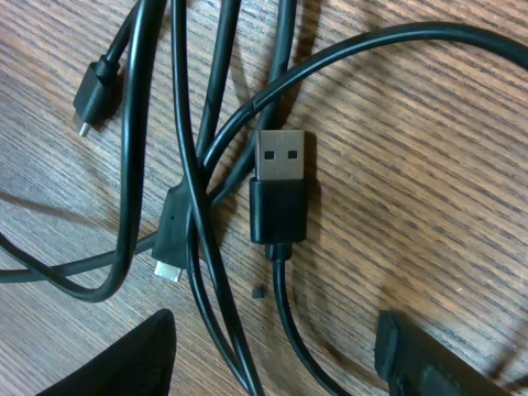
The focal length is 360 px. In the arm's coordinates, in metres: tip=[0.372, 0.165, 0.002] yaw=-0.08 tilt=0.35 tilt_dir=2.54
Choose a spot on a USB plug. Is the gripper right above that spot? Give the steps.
USB plug: pixel (278, 186)
Going straight down, the gripper lands at: (290, 310)
Gap right in the picture ≈ -0.002 m
Gap up in the picture ≈ 0.038 m
Picture right, in the arm's axes = (cos(yaw), sin(yaw)) = (cos(-0.08), sin(-0.08)) = (0.997, -0.080)
Picture up, in the arm's axes = (-sin(yaw), cos(yaw)) = (0.080, 0.997)
Move = gap right · picture right + gap up · picture up = -0.002 · (0.997, -0.080) + 0.038 · (0.080, 0.997) = (0.001, 0.038) m
Target = tip + move = (0.372, 0.165) + (0.001, 0.038) = (0.373, 0.203) m
Length of the move = √(0.001² + 0.038²) = 0.038 m
Lined up (within 0.02 m)? 0.038 ≥ 0.02, so no
